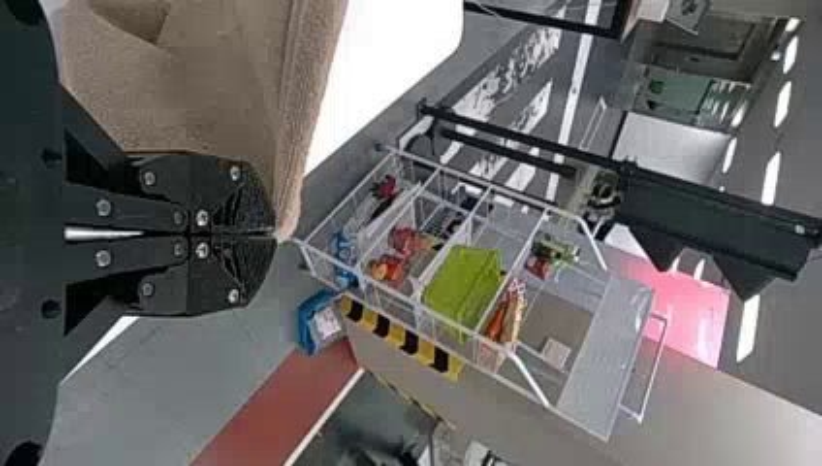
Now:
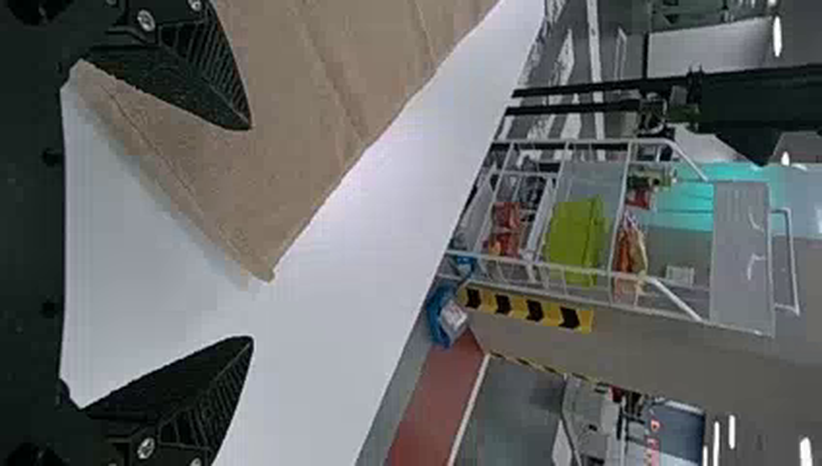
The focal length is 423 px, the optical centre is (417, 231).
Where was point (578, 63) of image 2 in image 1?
[550, 115]
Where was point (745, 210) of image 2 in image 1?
[627, 311]
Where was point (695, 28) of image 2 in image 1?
[668, 121]
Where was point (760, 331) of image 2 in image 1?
[596, 432]
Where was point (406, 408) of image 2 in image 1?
[241, 406]
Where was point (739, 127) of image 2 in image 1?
[650, 229]
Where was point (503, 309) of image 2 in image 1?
[380, 331]
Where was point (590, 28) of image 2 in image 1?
[572, 86]
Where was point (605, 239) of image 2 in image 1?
[489, 297]
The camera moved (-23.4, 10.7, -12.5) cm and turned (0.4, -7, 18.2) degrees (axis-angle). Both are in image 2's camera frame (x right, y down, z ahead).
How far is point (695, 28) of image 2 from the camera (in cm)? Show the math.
In image 1: (668, 121)
Lens distortion: small
Without the rotation = (668, 121) rotated by (-0.4, 7, -18.2) degrees = (690, 29)
Shift in x = 690 - 695 = -5 px, too small to triangulate
Estimated depth ≈ 989.6 cm
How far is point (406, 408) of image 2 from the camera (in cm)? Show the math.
In image 1: (241, 406)
Lens distortion: small
Without the rotation = (241, 406) rotated by (-0.4, 7, -18.2) degrees = (359, 440)
Shift in x = 359 - 406 = -47 px
Pixels from centre = 359 - 417 = -58 px
Depth = (focal length × move right - pixels from centre × move ahead) / shift = (423 × (-23.4) - (-58) × (-12.5)) / (-47) = (-9898.2 - 725) / (-47) = -10623.2 / (-47) = 226.0 cm
